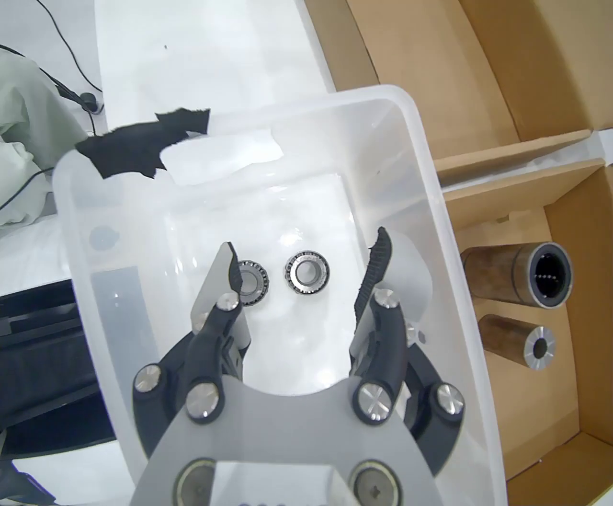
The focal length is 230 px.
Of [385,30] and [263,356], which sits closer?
[263,356]

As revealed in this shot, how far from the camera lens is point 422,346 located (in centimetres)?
16.5

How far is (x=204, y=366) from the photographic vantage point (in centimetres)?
6.6

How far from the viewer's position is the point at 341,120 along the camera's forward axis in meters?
0.139

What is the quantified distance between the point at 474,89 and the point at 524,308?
0.244 metres

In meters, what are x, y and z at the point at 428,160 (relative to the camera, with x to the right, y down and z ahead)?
(0.072, -0.047, 0.124)

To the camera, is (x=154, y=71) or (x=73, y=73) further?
(x=73, y=73)

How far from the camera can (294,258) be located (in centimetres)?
19.5

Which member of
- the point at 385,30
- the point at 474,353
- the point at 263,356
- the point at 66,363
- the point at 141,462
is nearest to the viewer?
the point at 141,462

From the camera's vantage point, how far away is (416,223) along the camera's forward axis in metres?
0.139

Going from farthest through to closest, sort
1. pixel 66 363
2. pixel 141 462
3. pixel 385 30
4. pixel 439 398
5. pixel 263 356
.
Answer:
pixel 66 363 > pixel 385 30 > pixel 263 356 > pixel 141 462 > pixel 439 398

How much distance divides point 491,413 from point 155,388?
17.1cm

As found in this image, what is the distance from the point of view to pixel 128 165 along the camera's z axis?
0.406 ft

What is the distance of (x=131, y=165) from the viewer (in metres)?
0.124

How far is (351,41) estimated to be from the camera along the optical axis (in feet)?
0.547

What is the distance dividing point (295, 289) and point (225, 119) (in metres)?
0.133

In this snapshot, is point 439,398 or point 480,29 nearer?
point 439,398

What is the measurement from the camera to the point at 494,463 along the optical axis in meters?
0.119

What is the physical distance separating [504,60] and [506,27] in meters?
0.034

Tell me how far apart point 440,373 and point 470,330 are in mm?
52

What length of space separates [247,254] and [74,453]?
21.34 inches

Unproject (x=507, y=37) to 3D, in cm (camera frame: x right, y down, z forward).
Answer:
(22.8, -22.5, 21.4)

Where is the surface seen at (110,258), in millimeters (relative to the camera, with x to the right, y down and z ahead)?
(-106, 8, 125)
